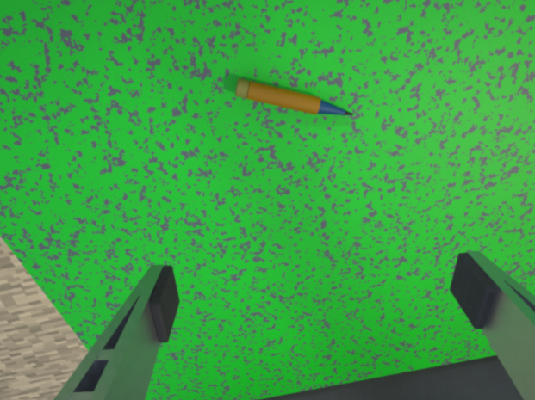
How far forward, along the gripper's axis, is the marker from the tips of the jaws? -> 9.7 in.
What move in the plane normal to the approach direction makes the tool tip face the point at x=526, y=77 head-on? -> Right by 8.7 in, up by 0.1 in.
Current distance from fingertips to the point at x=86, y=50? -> 11.9 in.
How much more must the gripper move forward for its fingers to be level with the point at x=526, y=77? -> 10.5 in.
